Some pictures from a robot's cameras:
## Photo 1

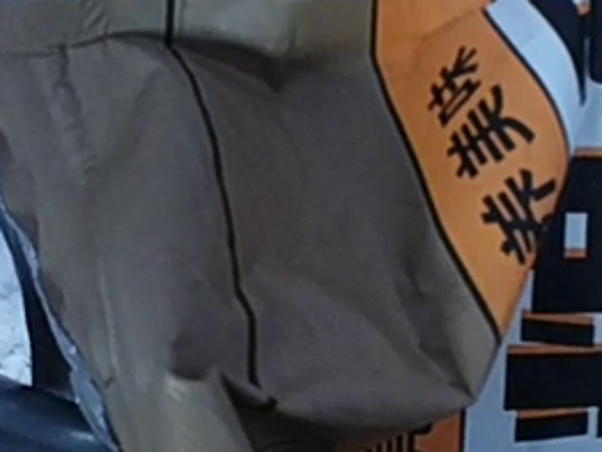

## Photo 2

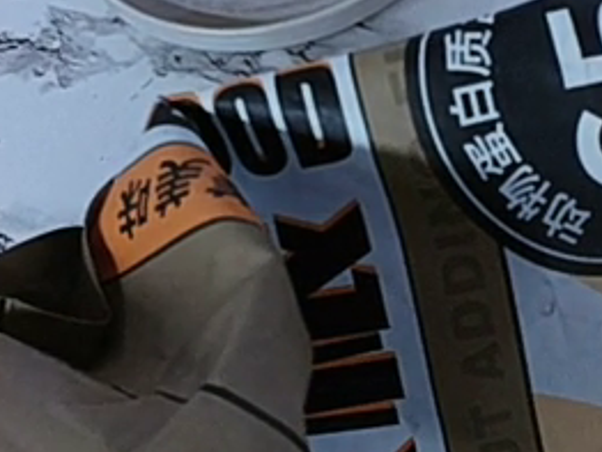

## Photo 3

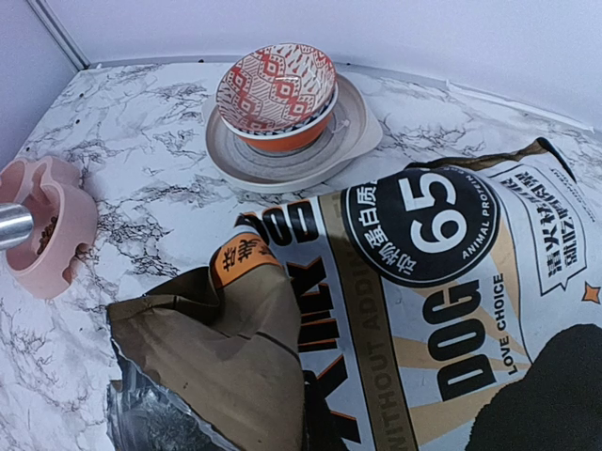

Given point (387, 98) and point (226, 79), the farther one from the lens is point (387, 98).
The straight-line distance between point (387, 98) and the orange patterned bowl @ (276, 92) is 14 centimeters.
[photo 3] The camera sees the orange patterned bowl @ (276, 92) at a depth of 34 centimeters.
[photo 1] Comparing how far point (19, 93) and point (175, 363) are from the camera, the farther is point (19, 93).
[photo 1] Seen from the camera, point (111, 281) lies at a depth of 8 centimeters.
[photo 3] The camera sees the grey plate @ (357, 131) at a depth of 33 centimeters.
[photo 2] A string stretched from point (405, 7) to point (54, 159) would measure 16 centimeters.
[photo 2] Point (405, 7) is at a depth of 32 centimeters.
